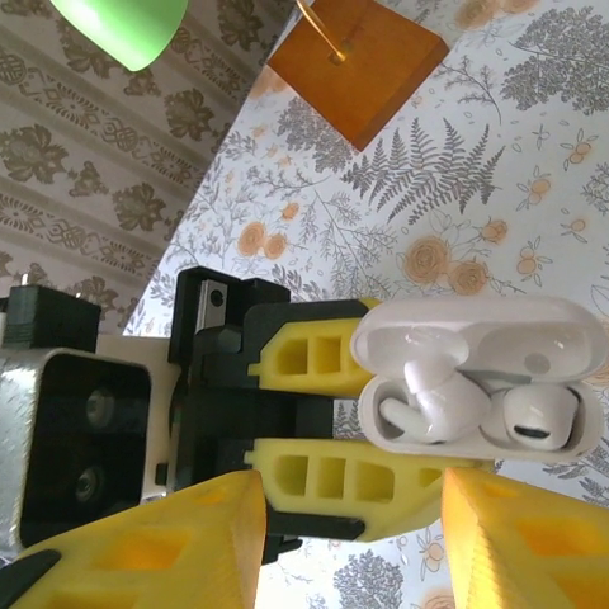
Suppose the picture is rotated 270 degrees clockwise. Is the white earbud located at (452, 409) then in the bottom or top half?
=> top
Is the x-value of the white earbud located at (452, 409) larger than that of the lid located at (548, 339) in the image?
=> no
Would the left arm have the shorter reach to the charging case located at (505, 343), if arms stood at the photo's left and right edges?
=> no
